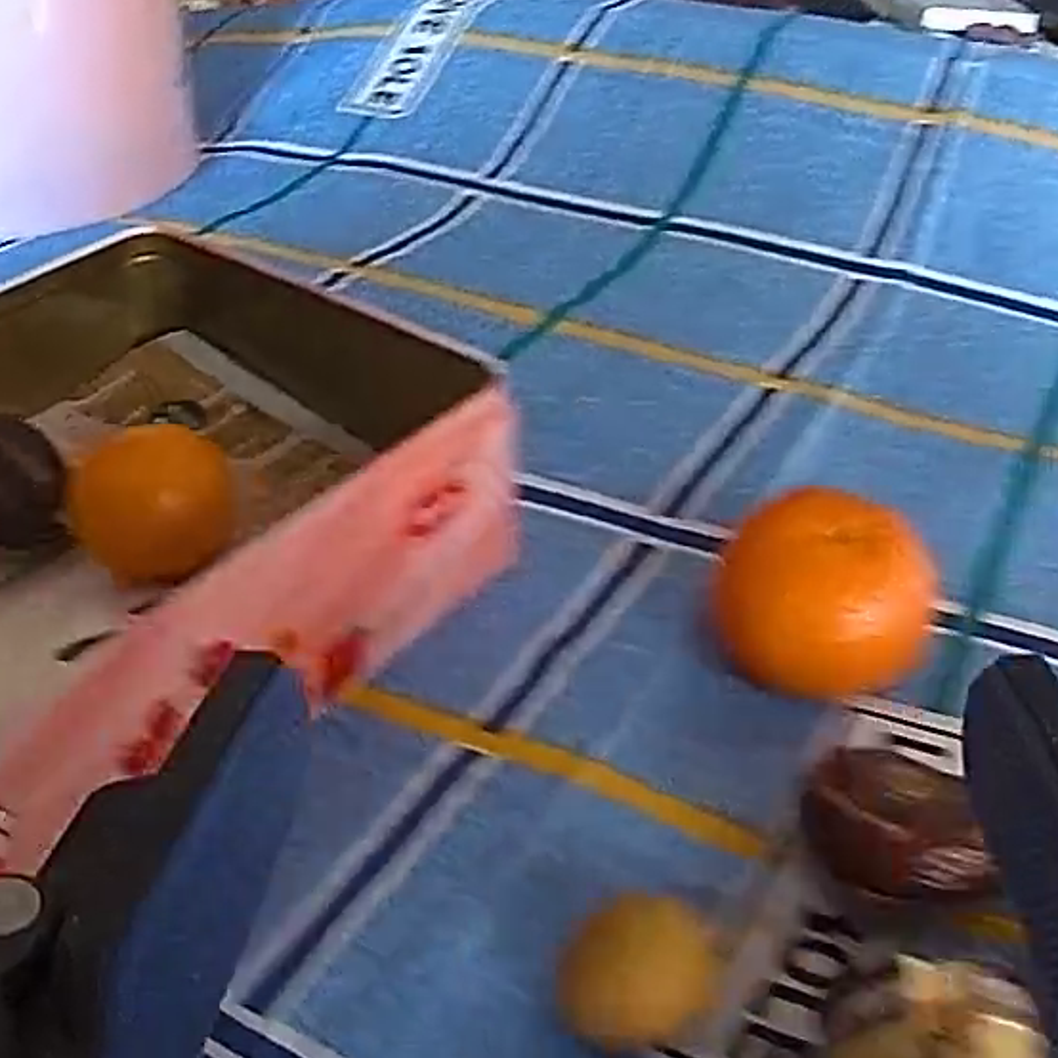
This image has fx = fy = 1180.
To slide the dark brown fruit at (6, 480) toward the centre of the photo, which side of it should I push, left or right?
left
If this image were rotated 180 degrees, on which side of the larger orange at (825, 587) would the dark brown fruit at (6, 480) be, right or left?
right
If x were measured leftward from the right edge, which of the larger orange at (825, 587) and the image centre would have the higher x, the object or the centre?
the centre
